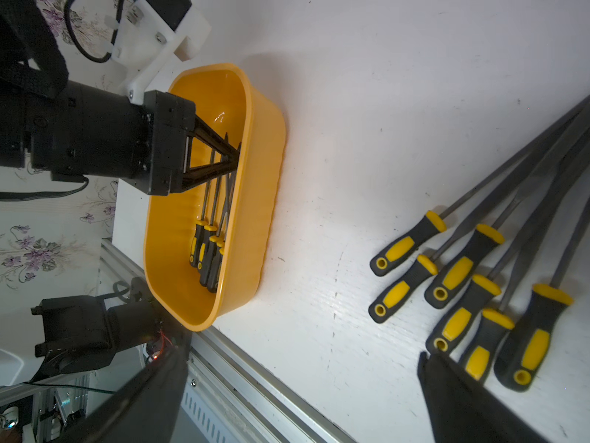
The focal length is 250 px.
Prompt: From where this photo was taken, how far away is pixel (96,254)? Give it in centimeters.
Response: Approximately 59.7 centimeters.

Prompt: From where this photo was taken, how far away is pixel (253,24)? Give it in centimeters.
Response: Approximately 30.5 centimeters.

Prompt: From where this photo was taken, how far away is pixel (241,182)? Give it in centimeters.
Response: Approximately 21.7 centimeters.

